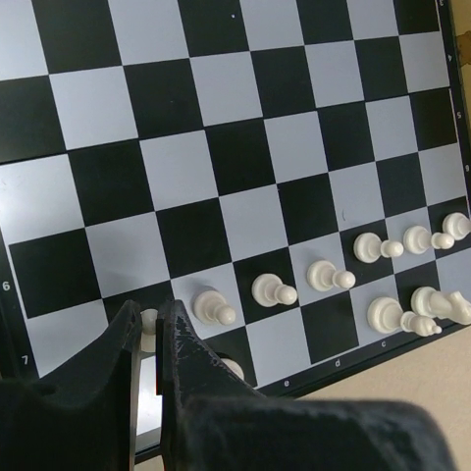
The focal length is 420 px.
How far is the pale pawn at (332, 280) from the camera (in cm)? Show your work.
Real size: about 2.3 cm
Opposite edges: (309, 269), (350, 289)
Size in the image = sqrt((350 - 309)^2 + (289 - 269)^2) = 46 px
Distance = focal length * real size / size in the image = 420 * 2.3 / 46 = 21.0 cm
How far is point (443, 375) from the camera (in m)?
0.267
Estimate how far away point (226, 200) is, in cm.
19.8
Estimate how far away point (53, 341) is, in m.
0.175
